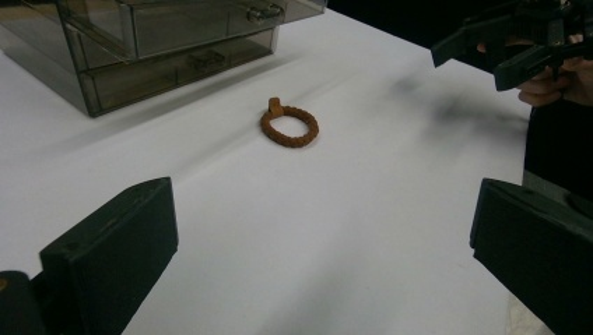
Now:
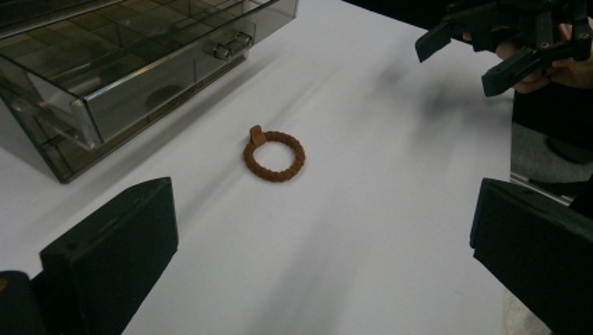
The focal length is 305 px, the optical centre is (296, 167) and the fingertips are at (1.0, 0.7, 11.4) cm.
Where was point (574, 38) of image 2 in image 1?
[586, 39]
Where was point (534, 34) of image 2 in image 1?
[547, 36]
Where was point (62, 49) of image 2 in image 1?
out of view
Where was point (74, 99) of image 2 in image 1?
[122, 5]
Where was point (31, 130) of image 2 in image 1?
[75, 55]
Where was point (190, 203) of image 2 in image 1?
[203, 151]
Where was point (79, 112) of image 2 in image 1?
[123, 16]
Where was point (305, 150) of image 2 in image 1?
[319, 125]
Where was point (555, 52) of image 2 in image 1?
[567, 49]
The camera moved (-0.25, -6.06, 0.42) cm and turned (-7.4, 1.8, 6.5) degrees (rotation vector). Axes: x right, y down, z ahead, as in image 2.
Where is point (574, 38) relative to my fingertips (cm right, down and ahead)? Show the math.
In image 1: (586, 39)
Lens distortion: small
Corrected for the turn = (586, 39) rotated by (7.4, -1.8, -6.5) degrees = (569, -39)
Shift in y = -39 - 38 = -77 px
Pixels from centre = -39 - 167 = -206 px
Depth = (focal length · move down - pixels from centre · move ahead) / shift = (305 · (-6.06) - (-206) · 0.42) / (-77) = (-1848.3 - (-86.52)) / (-77) = -1761.78 / (-77) = 22.9 cm
Right of the camera ≈ 21.0 cm
Down from the camera ≈ -9.8 cm
From the fingertips = (right, down, depth) - fingertips = (21.0, -9.8, 22.9) - (1.0, 0.7, 11.4) = (20.0, -10.5, 11.5) cm
Between the fingers? no
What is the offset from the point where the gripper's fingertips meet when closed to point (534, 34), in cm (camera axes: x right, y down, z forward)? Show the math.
In image 1: (547, 36)
Lens distortion: small
Corrected for the turn = (547, 36) rotated by (7.4, -1.8, -6.5) degrees = (530, -39)
Shift in y = -39 - 34 = -73 px
Pixels from centre = -39 - 167 = -206 px
Depth = (focal length · move down - pixels from centre · move ahead) / shift = (305 · (-6.06) - (-206) · 0.42) / (-73) = (-1848.3 - (-86.52)) / (-73) = -1761.78 / (-73) = 24.1 cm
Right of the camera ≈ 19.1 cm
Down from the camera ≈ -10.7 cm
From the fingertips = (right, down, depth) - fingertips = (19.1, -10.7, 24.1) - (1.0, 0.7, 11.4) = (18.1, -11.4, 12.7) cm
Between the fingers? no
